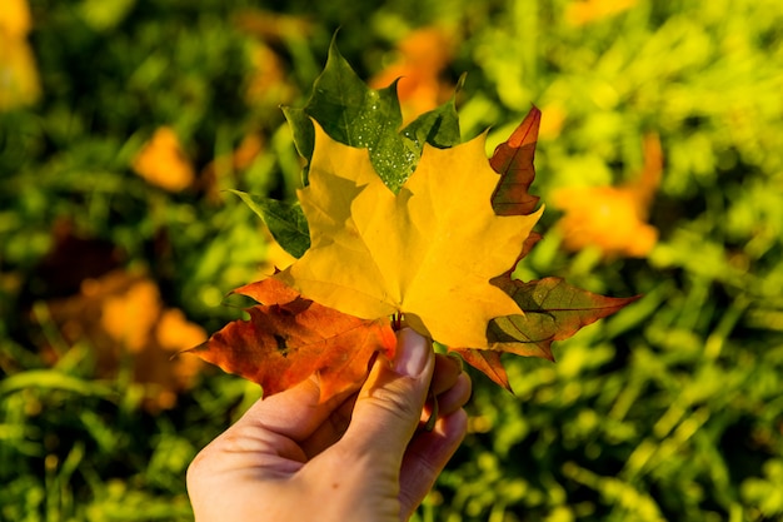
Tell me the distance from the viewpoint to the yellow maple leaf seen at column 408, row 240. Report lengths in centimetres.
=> 46.5
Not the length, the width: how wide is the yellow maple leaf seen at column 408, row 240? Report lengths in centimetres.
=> 8.1
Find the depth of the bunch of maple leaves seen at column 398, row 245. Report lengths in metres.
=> 0.465
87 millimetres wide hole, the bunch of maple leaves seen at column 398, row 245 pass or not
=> No
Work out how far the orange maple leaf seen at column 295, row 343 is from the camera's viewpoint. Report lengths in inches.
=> 18.4
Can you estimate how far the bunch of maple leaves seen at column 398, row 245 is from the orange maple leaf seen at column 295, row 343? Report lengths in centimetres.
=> 5.5
